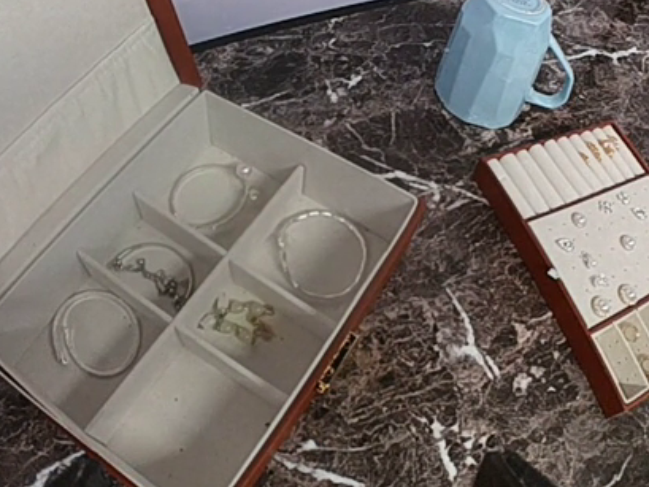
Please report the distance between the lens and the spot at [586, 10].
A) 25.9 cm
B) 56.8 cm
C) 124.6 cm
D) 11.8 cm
B)
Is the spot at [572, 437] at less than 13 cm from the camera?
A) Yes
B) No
B)
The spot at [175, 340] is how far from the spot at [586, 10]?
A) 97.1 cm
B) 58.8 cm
B)
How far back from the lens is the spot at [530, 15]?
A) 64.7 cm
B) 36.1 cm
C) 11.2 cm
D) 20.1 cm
B)
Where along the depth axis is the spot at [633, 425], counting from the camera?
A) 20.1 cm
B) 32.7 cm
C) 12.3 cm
B)
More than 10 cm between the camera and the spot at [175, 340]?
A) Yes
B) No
A)
